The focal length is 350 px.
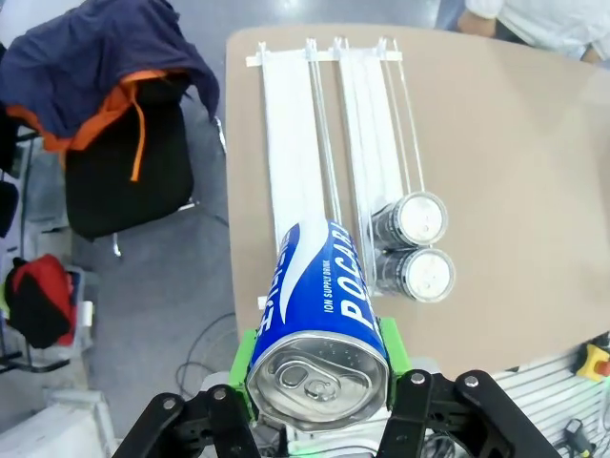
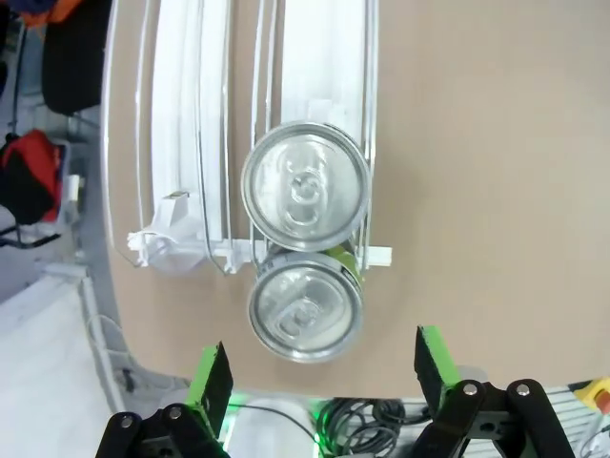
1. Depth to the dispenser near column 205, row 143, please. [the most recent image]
Roughly 11.1 inches from the viewpoint.
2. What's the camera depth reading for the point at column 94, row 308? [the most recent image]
55.4 inches.
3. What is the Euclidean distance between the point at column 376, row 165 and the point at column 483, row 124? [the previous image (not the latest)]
About 8.4 inches, straight-line.
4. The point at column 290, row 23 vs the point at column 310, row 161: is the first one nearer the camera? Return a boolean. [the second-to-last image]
False
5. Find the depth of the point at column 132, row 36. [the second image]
The point at column 132, row 36 sits about 10.3 inches away.
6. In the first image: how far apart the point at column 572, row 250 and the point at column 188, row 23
Close to 72.4 inches.
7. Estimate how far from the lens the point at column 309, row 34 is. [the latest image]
Roughly 9.8 inches from the viewpoint.
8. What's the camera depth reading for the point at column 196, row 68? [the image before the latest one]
About 34.0 inches from the camera.
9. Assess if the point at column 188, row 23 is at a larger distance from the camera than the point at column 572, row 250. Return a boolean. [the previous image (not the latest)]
True
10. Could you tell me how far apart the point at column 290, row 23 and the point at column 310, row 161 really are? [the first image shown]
~54.5 inches
